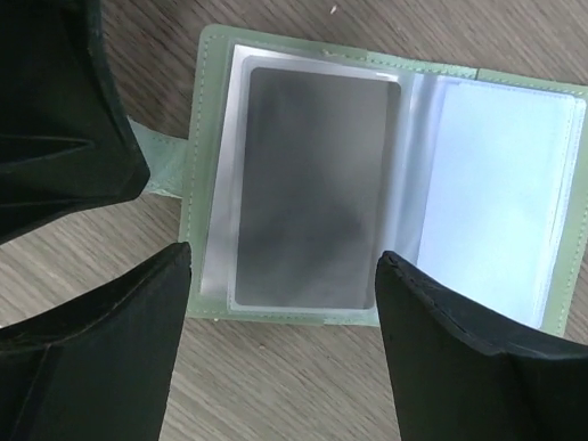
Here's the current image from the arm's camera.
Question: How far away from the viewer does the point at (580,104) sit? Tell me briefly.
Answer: 0.173 metres or so.

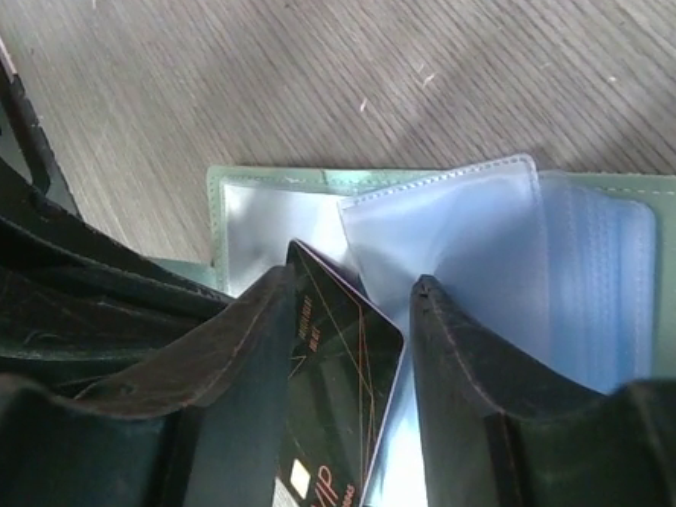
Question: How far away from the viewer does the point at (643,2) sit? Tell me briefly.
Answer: 0.107 metres or so.

